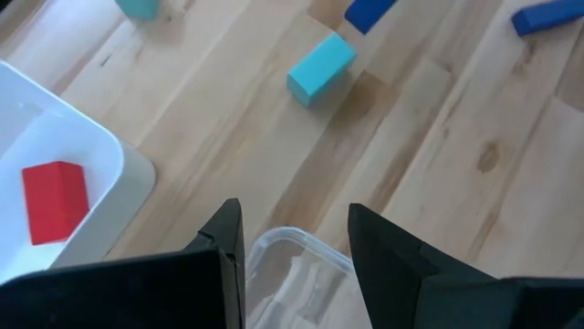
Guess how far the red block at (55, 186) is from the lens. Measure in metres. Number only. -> 0.227
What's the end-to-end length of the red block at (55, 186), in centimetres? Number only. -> 6.2
